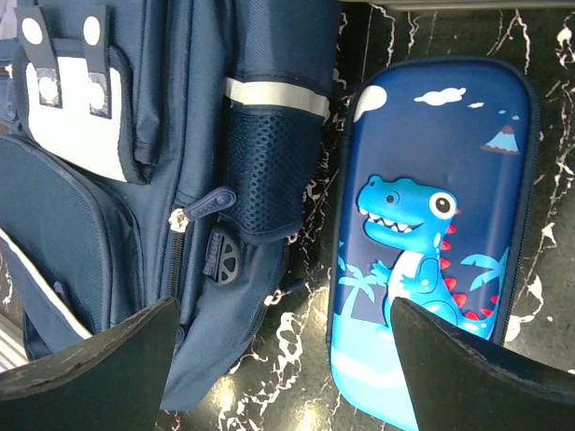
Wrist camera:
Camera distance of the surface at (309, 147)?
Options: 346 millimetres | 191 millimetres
191 millimetres
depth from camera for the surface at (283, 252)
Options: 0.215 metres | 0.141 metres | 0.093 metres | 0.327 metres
0.215 metres
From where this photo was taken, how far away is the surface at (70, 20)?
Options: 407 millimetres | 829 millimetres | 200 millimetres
200 millimetres
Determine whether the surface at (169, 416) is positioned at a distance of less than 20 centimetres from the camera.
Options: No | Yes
No
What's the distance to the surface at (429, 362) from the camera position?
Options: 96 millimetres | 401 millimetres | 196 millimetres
96 millimetres
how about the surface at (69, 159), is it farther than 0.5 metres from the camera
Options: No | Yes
No
